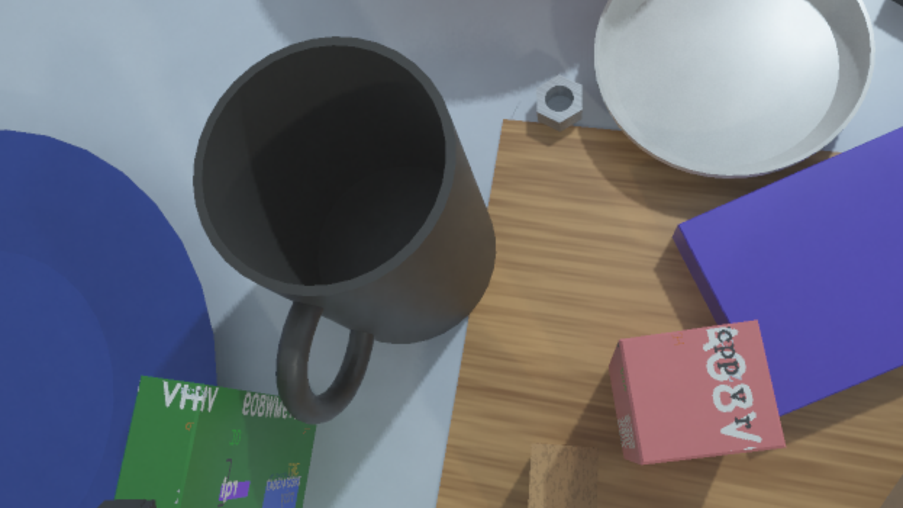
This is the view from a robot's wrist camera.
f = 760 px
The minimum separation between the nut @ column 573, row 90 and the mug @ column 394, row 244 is 42 mm.
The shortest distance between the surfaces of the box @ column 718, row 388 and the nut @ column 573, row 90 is 104 mm.
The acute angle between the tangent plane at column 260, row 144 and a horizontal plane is 90°.
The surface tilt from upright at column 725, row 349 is 90°.
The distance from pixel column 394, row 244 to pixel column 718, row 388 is 157 mm.
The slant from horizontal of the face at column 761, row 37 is 0°.
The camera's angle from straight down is 17°.
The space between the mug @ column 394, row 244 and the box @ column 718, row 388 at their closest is 59 mm.
